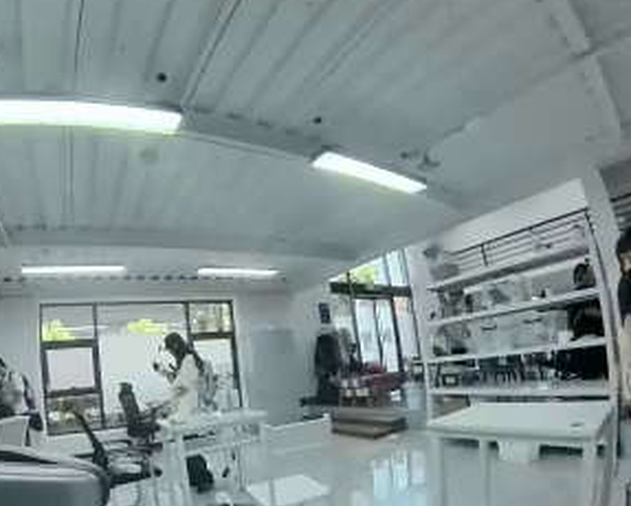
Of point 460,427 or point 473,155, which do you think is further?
point 473,155

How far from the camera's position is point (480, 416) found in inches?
60.97

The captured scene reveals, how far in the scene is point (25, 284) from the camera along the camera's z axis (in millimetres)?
3475

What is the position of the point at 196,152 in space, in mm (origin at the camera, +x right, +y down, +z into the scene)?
(-909, -834, 2593)

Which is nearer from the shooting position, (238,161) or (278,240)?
(238,161)

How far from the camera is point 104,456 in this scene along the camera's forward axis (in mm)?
1707

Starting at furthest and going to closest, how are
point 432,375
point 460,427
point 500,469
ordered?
point 432,375
point 500,469
point 460,427

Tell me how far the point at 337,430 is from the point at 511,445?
260.7cm

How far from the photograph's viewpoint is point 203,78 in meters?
1.95

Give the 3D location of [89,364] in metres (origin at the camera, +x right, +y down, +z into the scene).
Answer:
(-3.183, 1.452, 3.784)

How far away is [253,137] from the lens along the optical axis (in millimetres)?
2391

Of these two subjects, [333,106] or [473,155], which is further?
[473,155]

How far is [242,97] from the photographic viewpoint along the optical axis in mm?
2192

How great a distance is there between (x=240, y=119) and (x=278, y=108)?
27.3cm

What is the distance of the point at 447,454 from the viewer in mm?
3036

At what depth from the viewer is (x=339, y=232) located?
4714 millimetres

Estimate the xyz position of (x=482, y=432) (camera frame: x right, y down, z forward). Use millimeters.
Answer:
(803, 759, 1344)

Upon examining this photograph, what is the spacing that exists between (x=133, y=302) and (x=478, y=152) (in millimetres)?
4619

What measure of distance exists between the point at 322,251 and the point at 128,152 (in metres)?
3.18

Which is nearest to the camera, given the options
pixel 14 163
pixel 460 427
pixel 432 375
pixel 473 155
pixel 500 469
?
pixel 460 427

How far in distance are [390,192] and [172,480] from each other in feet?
12.38

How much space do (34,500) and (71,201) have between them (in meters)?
3.38

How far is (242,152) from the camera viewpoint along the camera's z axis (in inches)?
107.57
